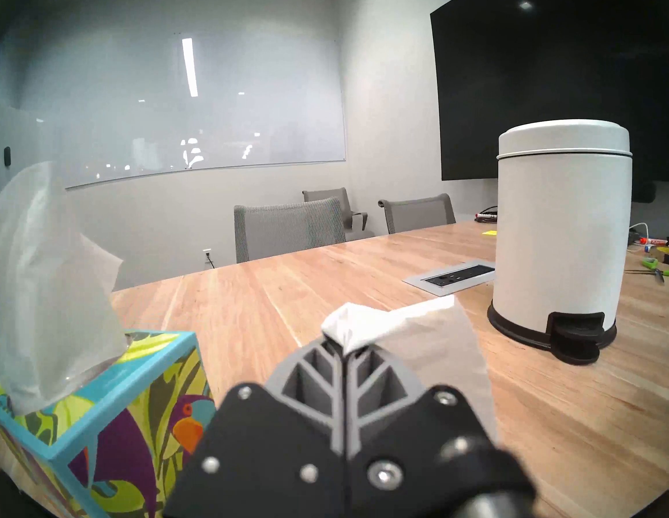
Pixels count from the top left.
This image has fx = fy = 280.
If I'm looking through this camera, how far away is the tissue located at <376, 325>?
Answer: 11.4 cm or so.
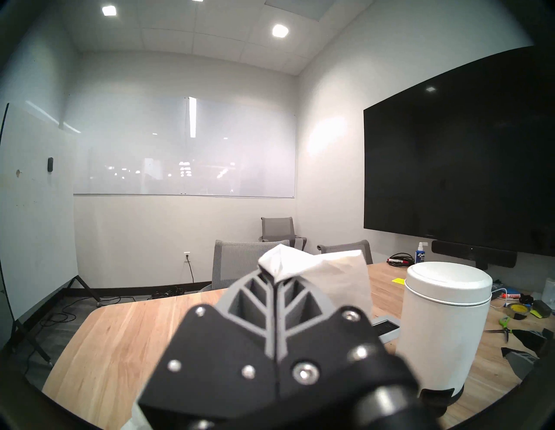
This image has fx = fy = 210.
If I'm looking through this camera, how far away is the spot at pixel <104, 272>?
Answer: 219.0 cm or so.
